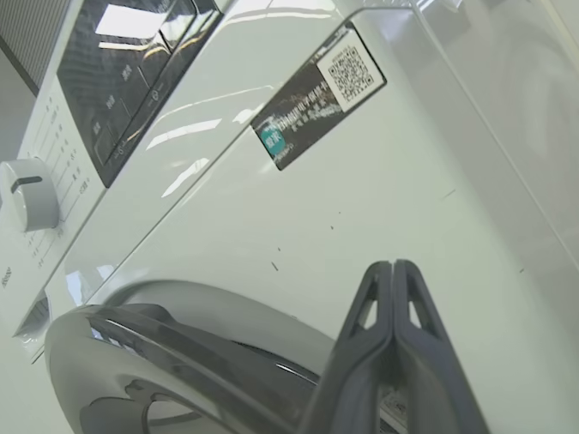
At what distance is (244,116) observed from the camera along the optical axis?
181mm

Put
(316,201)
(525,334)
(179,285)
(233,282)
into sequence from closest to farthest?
(525,334), (316,201), (233,282), (179,285)

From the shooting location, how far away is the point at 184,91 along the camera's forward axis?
0.202 metres

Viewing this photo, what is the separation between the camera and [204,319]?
23.3 cm

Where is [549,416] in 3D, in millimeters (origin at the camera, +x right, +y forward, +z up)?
(88, 129, -69)

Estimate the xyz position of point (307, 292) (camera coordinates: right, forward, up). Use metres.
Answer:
(0.009, 0.190, -0.034)

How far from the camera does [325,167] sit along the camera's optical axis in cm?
16.2

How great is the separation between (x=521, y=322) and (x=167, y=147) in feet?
0.592

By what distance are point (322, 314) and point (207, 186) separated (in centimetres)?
8.2

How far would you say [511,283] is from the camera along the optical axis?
0.401ft

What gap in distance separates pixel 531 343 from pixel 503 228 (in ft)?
0.127

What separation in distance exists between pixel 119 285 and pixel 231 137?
6.60 inches

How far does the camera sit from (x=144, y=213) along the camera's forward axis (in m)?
0.260

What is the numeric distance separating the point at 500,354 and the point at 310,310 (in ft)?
0.275

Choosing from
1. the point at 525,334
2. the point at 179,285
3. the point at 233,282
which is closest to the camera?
the point at 525,334

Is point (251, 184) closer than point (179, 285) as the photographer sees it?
Yes

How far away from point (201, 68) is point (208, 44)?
0.039 ft

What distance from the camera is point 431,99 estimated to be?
13.4 cm

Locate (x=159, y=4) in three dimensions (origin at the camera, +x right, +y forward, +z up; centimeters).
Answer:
(-5.6, 19.5, 9.3)

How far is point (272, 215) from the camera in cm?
18.9

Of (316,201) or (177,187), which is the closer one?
(316,201)

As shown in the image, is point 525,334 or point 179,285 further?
point 179,285

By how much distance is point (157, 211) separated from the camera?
249 millimetres
